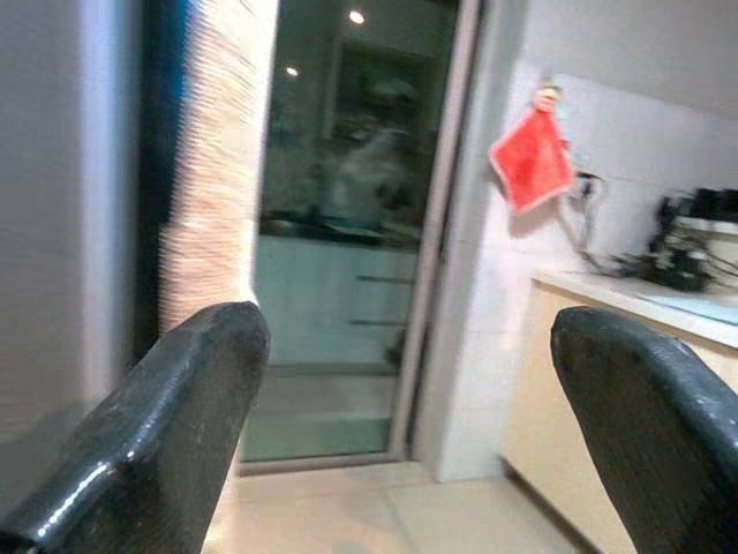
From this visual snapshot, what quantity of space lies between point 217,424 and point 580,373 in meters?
0.066

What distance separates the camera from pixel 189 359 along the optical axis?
7.1 cm

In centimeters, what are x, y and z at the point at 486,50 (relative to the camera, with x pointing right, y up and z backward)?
(30.1, 59.3, -121.5)

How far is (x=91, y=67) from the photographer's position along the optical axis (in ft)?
0.405

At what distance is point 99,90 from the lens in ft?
0.411

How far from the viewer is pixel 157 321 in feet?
0.487

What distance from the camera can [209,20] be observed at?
0.438ft

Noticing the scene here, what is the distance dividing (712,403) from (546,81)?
129.0cm

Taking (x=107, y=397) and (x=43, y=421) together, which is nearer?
(x=107, y=397)

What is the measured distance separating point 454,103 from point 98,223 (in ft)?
4.104

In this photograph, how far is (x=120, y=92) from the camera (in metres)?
0.128

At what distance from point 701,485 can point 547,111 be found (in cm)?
126.1

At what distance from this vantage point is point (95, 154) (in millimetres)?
128

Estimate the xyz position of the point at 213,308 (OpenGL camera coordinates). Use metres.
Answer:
(-0.030, -0.006, -0.090)

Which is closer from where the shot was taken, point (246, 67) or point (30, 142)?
point (30, 142)

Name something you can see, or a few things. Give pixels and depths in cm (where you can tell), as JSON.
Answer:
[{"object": "rough tan wall", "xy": [213, 151], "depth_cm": 14.5}, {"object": "red cloth", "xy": [533, 156]}, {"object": "pale counter", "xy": [646, 305], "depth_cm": 104.0}]

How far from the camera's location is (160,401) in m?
0.063

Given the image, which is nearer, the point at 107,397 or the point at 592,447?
the point at 107,397
